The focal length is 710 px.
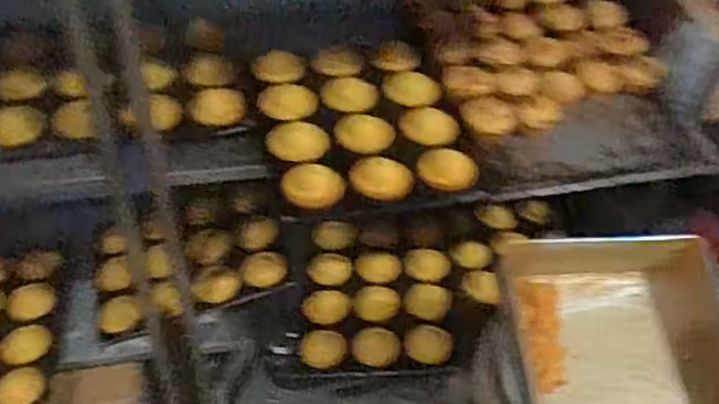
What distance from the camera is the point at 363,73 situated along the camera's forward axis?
984 mm

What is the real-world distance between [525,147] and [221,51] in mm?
431

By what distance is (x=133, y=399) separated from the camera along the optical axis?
1282 mm

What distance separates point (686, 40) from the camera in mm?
1014

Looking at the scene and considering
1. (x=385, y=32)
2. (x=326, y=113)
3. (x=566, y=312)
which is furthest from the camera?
(x=385, y=32)

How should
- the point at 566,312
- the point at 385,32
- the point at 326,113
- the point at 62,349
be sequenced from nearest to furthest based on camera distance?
the point at 566,312
the point at 326,113
the point at 385,32
the point at 62,349

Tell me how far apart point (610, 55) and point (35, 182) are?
964 millimetres

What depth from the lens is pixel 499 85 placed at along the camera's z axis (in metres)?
0.967

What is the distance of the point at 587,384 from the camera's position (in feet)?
2.645

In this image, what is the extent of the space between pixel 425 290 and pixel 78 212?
0.623 meters

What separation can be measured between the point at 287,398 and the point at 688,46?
0.990 meters

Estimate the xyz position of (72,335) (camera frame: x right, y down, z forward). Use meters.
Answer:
(-0.495, 0.230, 1.227)

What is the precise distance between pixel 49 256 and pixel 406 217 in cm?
63.9

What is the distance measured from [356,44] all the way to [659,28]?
449mm

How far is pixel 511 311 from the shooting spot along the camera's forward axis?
799mm

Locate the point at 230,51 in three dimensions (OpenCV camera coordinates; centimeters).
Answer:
(-17.7, -20.7, 98.1)

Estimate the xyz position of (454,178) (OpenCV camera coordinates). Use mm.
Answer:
(114, -28, 855)

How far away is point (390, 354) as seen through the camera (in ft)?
3.664

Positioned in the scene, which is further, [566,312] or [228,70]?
[228,70]

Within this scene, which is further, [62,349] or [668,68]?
[62,349]

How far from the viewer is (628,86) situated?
3.300ft

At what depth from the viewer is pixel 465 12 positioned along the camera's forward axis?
3.574 feet

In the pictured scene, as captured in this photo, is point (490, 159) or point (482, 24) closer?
point (490, 159)
